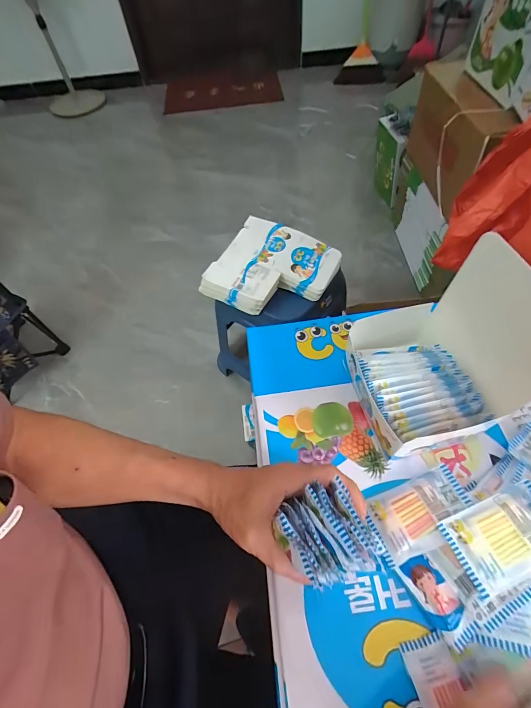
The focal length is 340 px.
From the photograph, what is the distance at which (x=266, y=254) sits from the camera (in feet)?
2.70

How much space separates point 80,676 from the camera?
0.26 metres

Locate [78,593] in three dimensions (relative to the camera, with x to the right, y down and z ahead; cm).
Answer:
(-15.5, 19.9, 28.1)

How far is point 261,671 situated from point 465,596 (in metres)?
0.24

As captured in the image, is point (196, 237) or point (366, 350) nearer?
point (366, 350)

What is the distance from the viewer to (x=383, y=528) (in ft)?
1.13

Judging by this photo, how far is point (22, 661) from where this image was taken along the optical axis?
0.21 m

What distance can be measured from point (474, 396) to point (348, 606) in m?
0.24

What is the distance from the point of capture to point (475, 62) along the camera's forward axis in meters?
1.03

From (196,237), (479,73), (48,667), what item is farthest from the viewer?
(196,237)

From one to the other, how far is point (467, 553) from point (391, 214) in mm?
1709

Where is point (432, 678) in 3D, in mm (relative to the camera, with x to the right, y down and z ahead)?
(142, 275, 287)

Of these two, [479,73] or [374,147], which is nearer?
[479,73]

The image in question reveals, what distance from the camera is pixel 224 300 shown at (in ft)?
2.66

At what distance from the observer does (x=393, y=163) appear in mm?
1509

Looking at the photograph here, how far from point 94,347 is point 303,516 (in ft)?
4.21

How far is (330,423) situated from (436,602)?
0.19 m

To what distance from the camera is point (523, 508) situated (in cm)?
32.3

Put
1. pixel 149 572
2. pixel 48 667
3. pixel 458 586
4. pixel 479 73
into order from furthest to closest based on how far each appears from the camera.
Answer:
pixel 479 73 → pixel 149 572 → pixel 458 586 → pixel 48 667

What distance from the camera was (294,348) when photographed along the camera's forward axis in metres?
0.48

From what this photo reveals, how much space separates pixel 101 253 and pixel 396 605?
1652 millimetres

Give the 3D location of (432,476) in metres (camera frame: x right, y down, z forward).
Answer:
(0.180, 0.131, 0.364)

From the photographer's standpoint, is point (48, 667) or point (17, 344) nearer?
point (48, 667)
